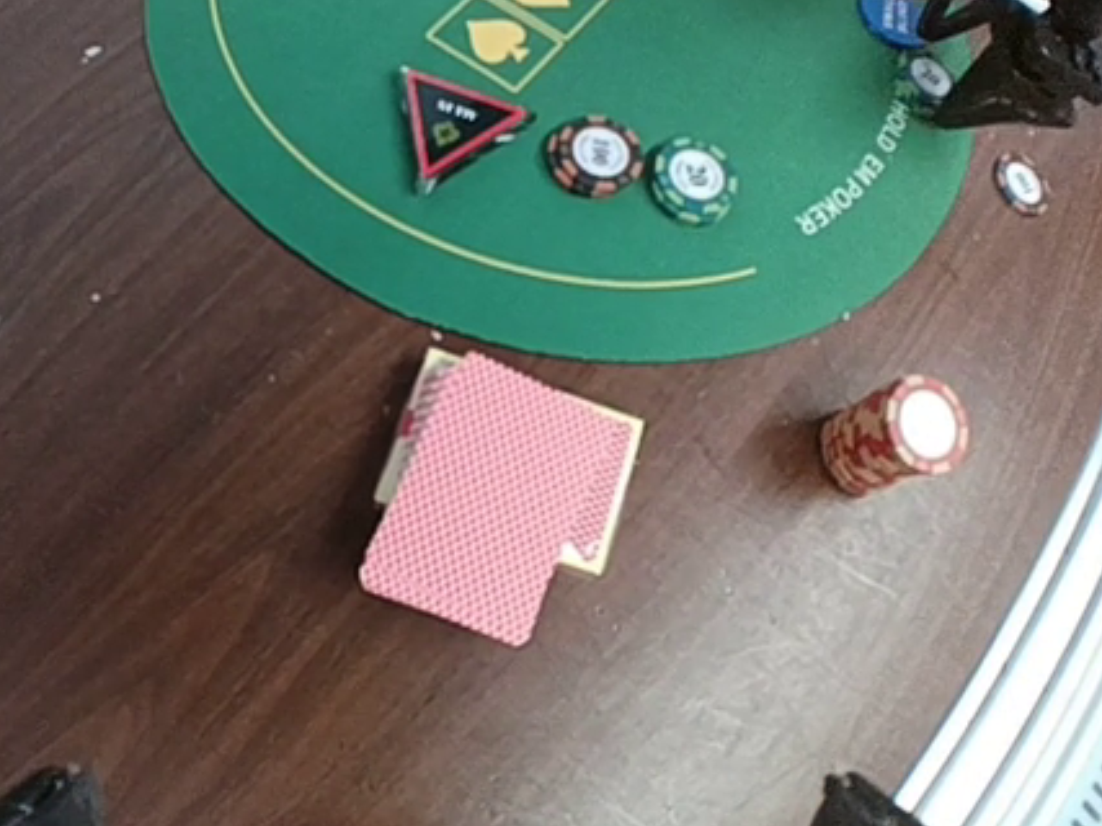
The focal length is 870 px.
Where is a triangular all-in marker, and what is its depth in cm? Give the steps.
Position in the image: (455, 125)
Edge pixels: (410, 130), (522, 108)
Apparent size = √((522 − 410)² + (130 − 108)²) = 114 px
Real size ≈ 5.3 cm
Distance from the camera = focal length × real size ÷ apparent size = 870 × 5.3 ÷ 114 = 40.4 cm
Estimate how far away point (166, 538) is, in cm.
33.7
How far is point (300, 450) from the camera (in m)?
0.350
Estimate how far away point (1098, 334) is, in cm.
38.9
